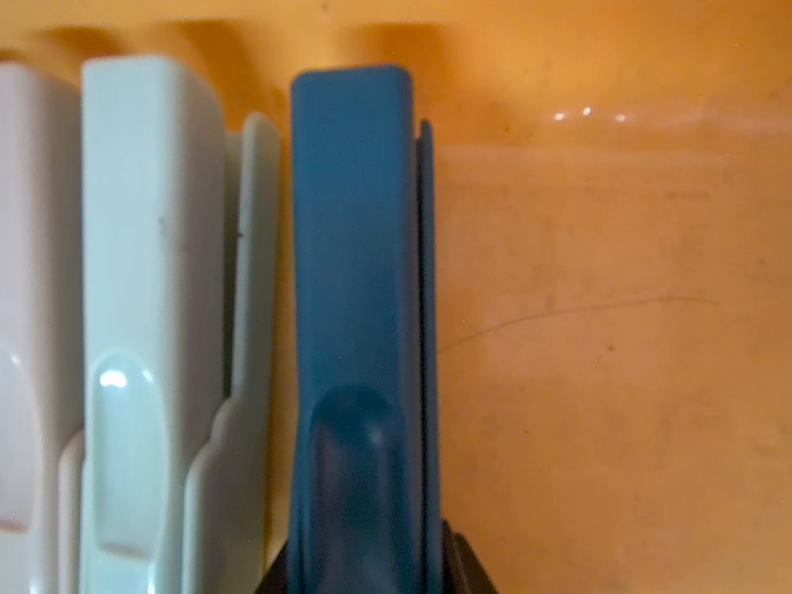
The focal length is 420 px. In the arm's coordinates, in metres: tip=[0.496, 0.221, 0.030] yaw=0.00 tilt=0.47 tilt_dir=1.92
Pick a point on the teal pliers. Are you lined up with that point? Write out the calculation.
Teal pliers: at (353, 268)
Where the gripper would land: (386, 559)
Offset right in the picture ≈ -0.003 m
Offset up in the picture ≈ 0.060 m
Picture right, in the arm's axes = (cos(yaw), sin(yaw)) = (cos(0.00), sin(0.00)) = (1.000, 0.000)
Picture up, in the arm's axes = (-sin(yaw), cos(yaw)) = (0.000, 1.000)
Move = offset right × picture right + offset up × picture up = -0.003 × (1.000, 0.000) + 0.060 × (0.000, 1.000) = (-0.003, 0.060) m
New position = tip + move = (0.496, 0.221) + (-0.003, 0.060) = (0.493, 0.281) m
Length of the move = √((-0.003)² + 0.060²) = 0.060 m
Lined up (within 0.02 m)? 0.060 ≥ 0.02, so no
